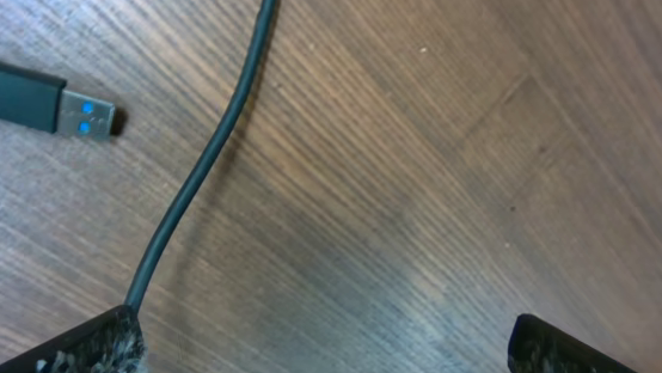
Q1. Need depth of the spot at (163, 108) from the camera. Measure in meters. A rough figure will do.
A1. 0.12 m

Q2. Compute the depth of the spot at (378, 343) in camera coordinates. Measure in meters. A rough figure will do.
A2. 0.15 m

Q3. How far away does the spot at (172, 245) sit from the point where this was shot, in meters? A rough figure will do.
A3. 0.12 m

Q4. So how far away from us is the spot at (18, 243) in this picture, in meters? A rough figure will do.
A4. 0.11 m

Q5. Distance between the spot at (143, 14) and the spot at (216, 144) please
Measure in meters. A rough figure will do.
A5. 0.04 m

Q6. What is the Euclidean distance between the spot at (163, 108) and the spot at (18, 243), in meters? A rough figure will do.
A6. 0.06 m

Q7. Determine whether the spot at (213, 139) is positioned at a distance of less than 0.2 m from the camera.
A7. yes

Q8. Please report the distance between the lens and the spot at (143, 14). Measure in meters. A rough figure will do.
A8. 0.11 m

